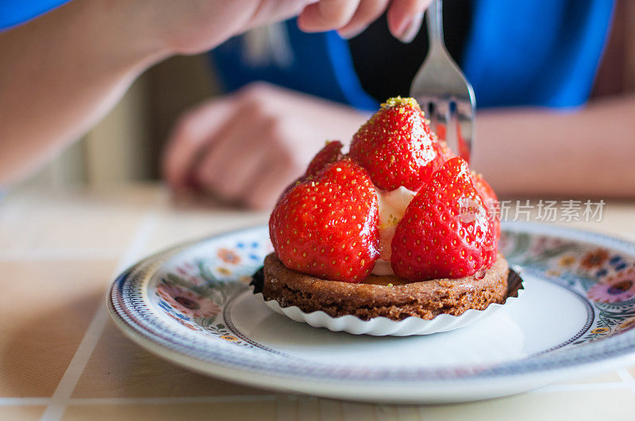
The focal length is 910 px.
<question>From this vantage point, how far off is the strawberry tart at pixel (x=386, y=227)?</question>
<answer>12 in.</answer>
<question>Depth reading at the glazed strawberry at pixel (x=444, y=228)?</question>
<answer>12 in.</answer>
<question>Say how far the glazed strawberry at pixel (x=444, y=228) is from the tart crust at pixel (x=384, y=293).</question>
<answer>1 in.</answer>
<question>How far is the white paper cup liner at pixel (x=397, y=326) from where the picture was taken?</question>
<answer>11 in.</answer>
<question>Estimate depth: pixel (x=441, y=187).</question>
<answer>12 in.</answer>
<question>Is it more than 7 in from the camera to the tart crust at pixel (x=384, y=293)? Write 1 for yes and 0 for no.</question>
<answer>1</answer>
<question>Can you tell how far pixel (x=436, y=258) is from the camera?</question>
<answer>12 in.</answer>
